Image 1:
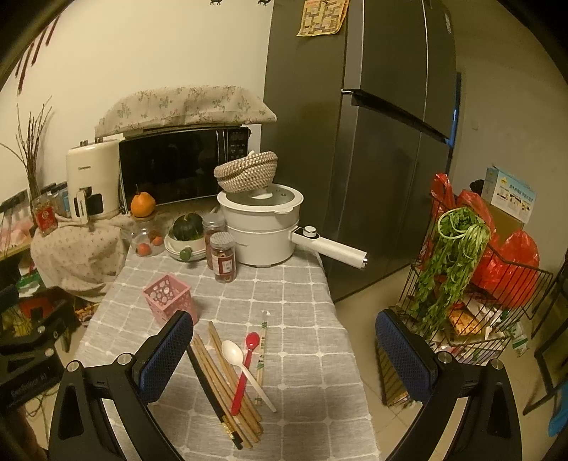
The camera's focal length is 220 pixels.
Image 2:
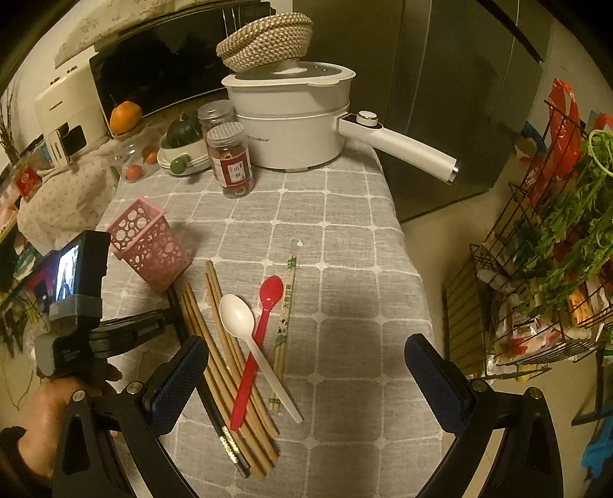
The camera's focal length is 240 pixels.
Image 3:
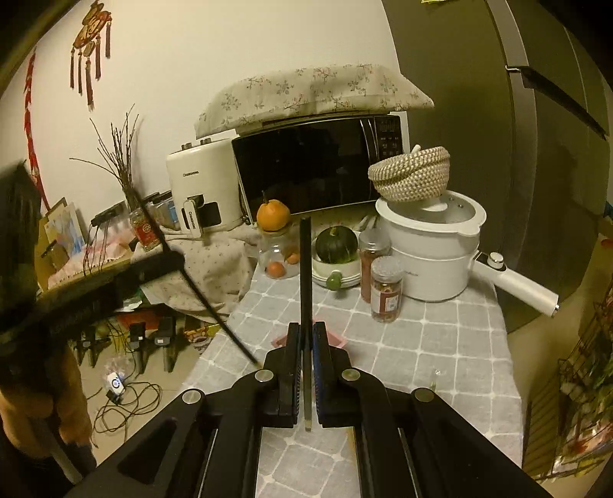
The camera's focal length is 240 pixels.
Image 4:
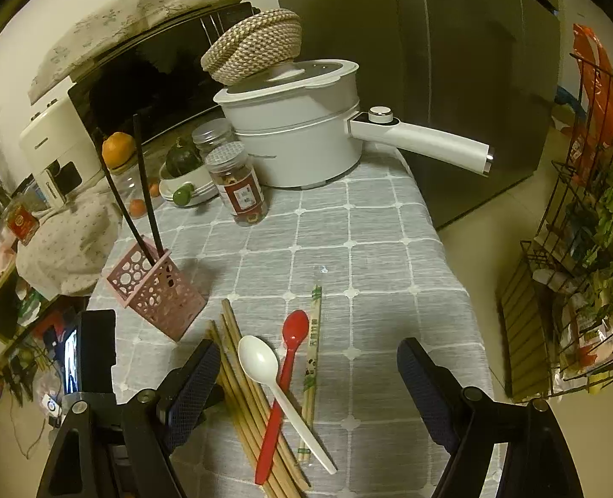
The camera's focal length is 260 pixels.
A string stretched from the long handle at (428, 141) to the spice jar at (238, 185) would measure 25 centimetres.
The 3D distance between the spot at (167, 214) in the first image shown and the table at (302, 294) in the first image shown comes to 53 centimetres.
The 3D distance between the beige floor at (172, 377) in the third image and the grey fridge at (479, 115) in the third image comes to 128 centimetres.
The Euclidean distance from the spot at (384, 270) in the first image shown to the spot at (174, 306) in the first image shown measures 98 centimetres.
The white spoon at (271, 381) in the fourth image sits 22 centimetres from the camera.
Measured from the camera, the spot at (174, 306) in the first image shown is 34 centimetres away.
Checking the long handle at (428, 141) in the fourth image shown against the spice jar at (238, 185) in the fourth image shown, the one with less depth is the long handle.
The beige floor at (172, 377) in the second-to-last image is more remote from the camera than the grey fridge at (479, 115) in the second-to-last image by 35 centimetres.
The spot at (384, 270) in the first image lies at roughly 103 centimetres from the camera.
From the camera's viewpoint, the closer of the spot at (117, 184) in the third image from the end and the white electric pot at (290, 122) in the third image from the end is the white electric pot at (290, 122) in the third image from the end.
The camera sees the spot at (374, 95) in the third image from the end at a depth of 42 centimetres.
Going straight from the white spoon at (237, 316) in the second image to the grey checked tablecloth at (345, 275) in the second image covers 14 centimetres.
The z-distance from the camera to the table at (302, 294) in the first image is 52 centimetres.
